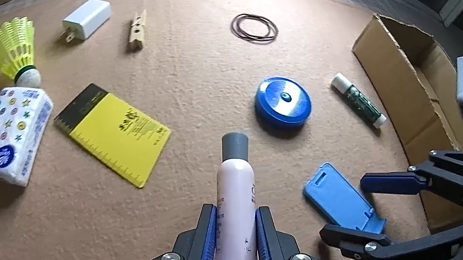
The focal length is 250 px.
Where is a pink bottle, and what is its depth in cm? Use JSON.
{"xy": [236, 207], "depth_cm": 11.2}
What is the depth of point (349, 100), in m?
0.24
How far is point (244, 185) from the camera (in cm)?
11.8
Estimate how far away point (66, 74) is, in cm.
18.6
